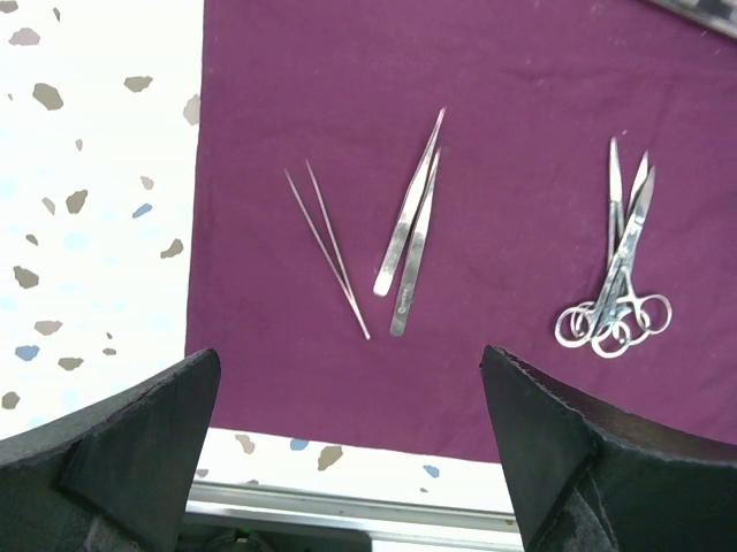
### What is the remaining forward travel for the fingers to reach the cloth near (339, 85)?
roughly 0.213 m

### Which way should the end effector shift to line up with the cloth, left or right?
left

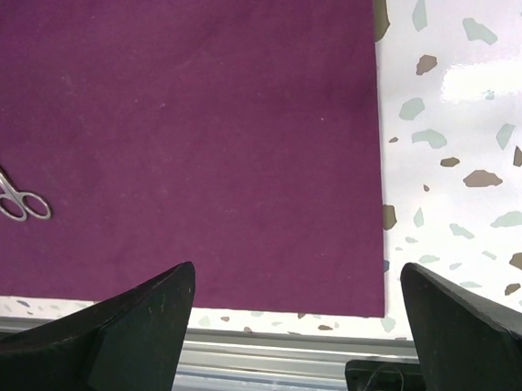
### What is the remaining forward travel for the fingers to reach the scissors?
roughly 0.127 m

### Which way should the end effector shift to line up with the scissors, left or right?
left

